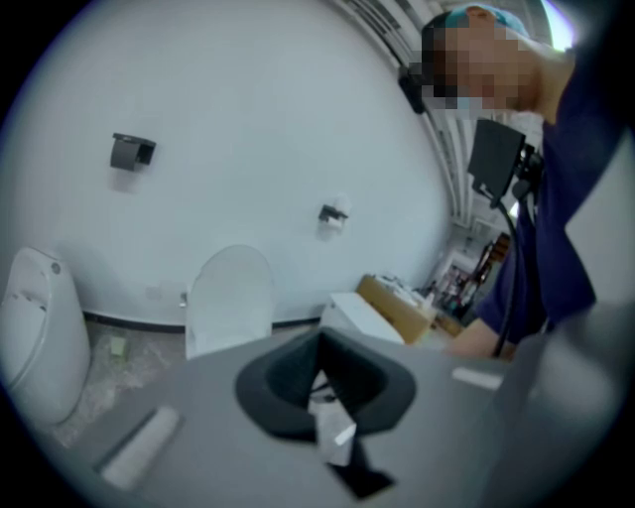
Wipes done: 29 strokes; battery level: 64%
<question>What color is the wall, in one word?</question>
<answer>White</answer>
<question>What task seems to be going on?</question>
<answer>Possibly a bathroom chore using a gripper</answer>
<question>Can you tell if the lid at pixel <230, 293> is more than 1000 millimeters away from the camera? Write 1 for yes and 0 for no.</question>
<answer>0</answer>
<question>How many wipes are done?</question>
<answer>29 strokes have been done.</answer>
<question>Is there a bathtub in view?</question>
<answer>No, none is visible</answer>
